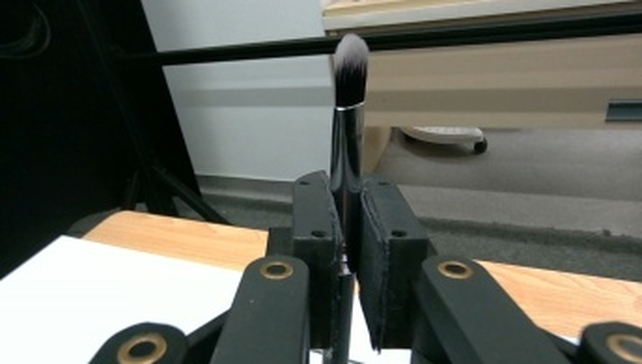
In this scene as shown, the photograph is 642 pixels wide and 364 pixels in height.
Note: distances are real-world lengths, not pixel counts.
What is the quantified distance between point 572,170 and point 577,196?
0.589 ft

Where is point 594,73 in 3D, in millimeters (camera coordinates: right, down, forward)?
(768, -305, 1163)

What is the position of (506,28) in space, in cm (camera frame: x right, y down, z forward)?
(39.3, -32.5, 87.2)

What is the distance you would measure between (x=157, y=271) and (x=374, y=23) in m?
1.059

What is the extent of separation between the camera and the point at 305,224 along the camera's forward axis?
84 mm

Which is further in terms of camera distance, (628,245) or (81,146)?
(81,146)

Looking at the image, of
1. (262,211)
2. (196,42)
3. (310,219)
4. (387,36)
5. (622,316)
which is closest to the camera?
(310,219)

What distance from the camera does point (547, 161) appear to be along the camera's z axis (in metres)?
1.699

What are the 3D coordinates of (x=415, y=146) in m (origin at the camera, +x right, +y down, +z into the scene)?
(0.455, -0.172, 1.988)

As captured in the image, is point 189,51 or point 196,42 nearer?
point 189,51

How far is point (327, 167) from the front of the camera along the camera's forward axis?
1.594m

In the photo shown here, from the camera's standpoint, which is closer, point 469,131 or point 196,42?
point 196,42

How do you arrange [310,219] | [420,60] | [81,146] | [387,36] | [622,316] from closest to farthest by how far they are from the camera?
[310,219]
[622,316]
[387,36]
[420,60]
[81,146]

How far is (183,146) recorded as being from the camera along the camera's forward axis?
155.3 cm

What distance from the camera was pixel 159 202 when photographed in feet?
5.313

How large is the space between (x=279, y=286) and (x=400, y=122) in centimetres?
142.4

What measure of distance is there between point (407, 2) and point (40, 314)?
1.174 metres

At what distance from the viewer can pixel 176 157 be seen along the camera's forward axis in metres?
1.578

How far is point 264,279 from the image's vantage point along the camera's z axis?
0.068 m

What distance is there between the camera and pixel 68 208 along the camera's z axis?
1385mm

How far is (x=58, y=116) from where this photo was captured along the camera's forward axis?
1318mm

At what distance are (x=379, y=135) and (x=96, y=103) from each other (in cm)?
116.5

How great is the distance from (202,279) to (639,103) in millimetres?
1266
